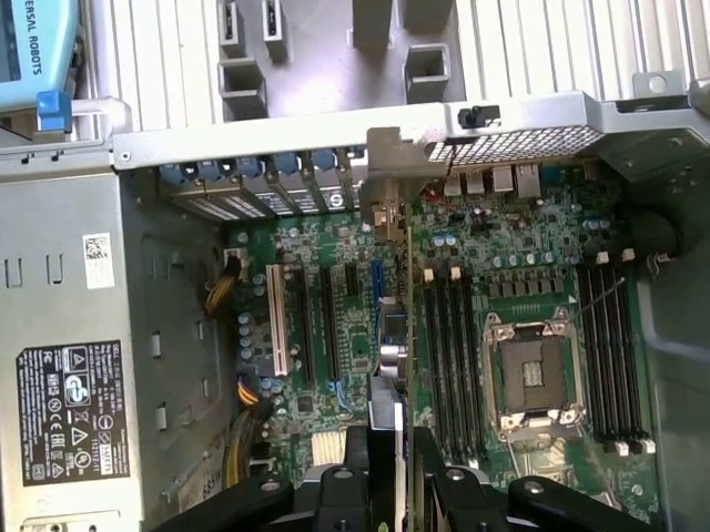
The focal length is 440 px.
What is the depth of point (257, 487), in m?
0.091
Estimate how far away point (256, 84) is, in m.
0.362
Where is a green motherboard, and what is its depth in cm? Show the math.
Position in the image: (499, 261)
Edge pixels: (240, 376), (641, 340)
Size in pixels = √((641 − 240)² + (376 − 340)²) = 403 px
Actual size ≈ 31.6 cm
Distance = focal length × actual size ÷ size in pixels = 440 × 31.6 ÷ 403 = 34.5 cm
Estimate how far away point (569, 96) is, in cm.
20.1
